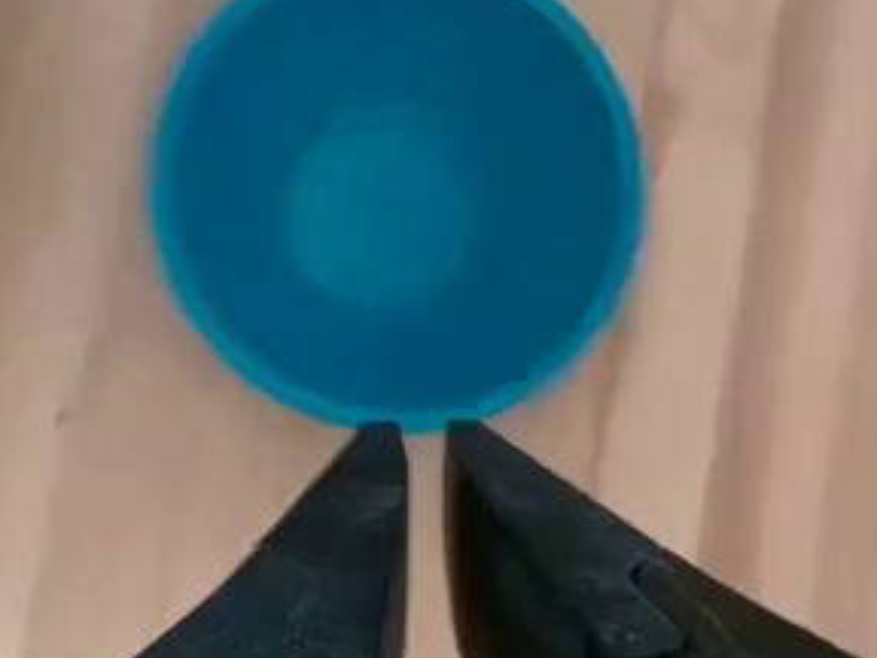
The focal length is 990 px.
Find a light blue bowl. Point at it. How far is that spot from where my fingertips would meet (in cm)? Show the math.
Where the fingertips would meet: pixel (431, 478), depth ≈ 11.0 cm
Light blue bowl: pixel (397, 193), depth ≈ 36.6 cm
Forward = object depth − fingertip depth = 36.6 − 11.0 = 25.6 cm
Right of the fingertips ≈ 1.1 cm
Down from the fingertips ≈ -6.1 cm
Distance = √(forward² + right² + down²) = √(25.6² + 1.1² + (-6.1)²) = 26.3 cm
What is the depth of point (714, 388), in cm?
37.2
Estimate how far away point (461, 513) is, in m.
0.09
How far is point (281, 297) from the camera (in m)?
0.34
